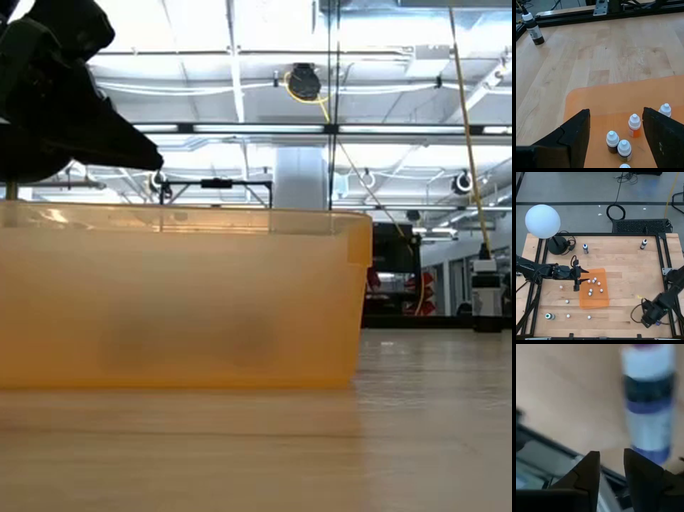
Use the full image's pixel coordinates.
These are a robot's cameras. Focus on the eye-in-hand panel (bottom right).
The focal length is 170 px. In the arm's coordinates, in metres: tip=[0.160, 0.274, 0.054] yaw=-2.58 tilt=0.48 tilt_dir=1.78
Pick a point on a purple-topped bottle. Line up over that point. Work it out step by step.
Purple-topped bottle: pixel (649, 392)
Spot straight below the gripper: (618, 404)
Offset right in the image ~ 0.017 m
Offset up in the image ~ 0.034 m
Image right, in the arm's axes = (cos(yaw), sin(yaw)) = (cos(-2.58), sin(-2.58)) = (-0.846, -0.533)
Image up, in the arm's axes = (-sin(yaw), cos(yaw)) = (0.533, -0.846)
Move = offset right * image right + offset up * image up = 0.017 * (-0.846, -0.533) + 0.034 * (0.533, -0.846) = (0.004, -0.038) m
Target = tip + move = (0.160, 0.274) + (0.004, -0.038) = (0.164, 0.236) m
Length of the move = sqrt(0.004**2 + (-0.038)**2) = 0.038 m
Already lined up (within 0.02 m)? 0.038 >= 0.02, so no
